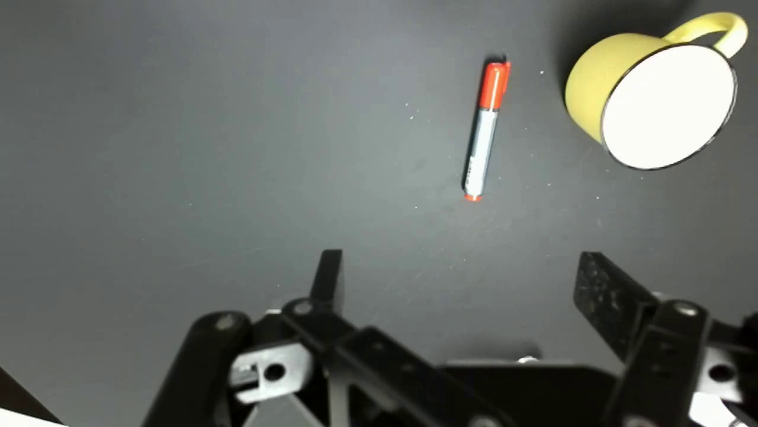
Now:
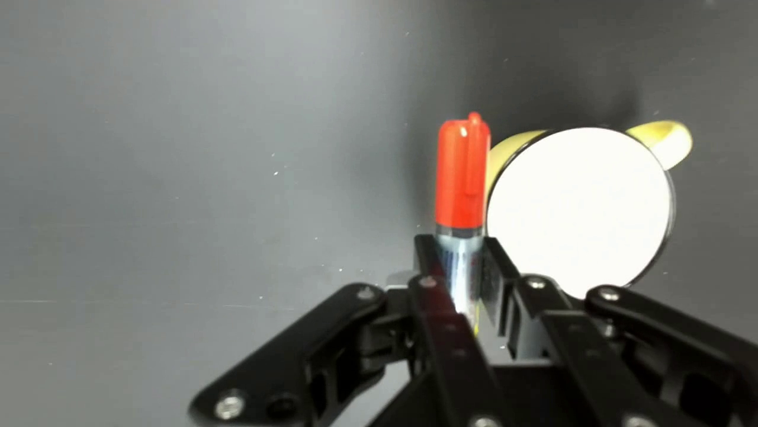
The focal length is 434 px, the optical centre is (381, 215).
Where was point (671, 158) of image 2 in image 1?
[733, 48]
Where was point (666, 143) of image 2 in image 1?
[730, 37]
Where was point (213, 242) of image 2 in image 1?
[374, 178]
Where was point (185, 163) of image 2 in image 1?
[343, 127]
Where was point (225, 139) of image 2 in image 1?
[370, 101]
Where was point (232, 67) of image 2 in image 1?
[365, 44]
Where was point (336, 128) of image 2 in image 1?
[454, 71]
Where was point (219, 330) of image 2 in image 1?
[389, 235]
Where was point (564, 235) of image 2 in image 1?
[657, 125]
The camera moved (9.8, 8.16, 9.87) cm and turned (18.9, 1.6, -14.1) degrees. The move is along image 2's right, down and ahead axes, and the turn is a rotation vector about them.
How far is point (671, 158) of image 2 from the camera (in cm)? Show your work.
Same point in image 1: (733, 48)
Lens distortion: small
Corrected for the turn = (733, 48) rotated by (-18.9, -1.6, 14.1) degrees = (712, 281)
Shift in y = 281 − 158 = 123 px
Pixels from centre = 281 − 215 = 66 px
Depth = (focal length × move down − pixels from centre × move ahead) / shift = (434 × 8.16 − 66 × 9.87) / 123 = (3541.44 − 651.42) / 123 = 2890.02 / 123 = 23.5 cm
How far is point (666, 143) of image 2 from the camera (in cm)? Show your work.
Same point in image 1: (730, 37)
Lens distortion: small
Corrected for the turn = (730, 37) rotated by (-18.9, -1.6, 14.1) degrees = (710, 271)
Shift in y = 271 − 143 = 128 px
Pixels from centre = 271 − 215 = 56 px
Depth = (focal length × move down − pixels from centre × move ahead) / shift = (434 × 8.16 − 56 × 9.87) / 128 = (3541.44 − 552.72) / 128 = 2988.72 / 128 = 23.3 cm
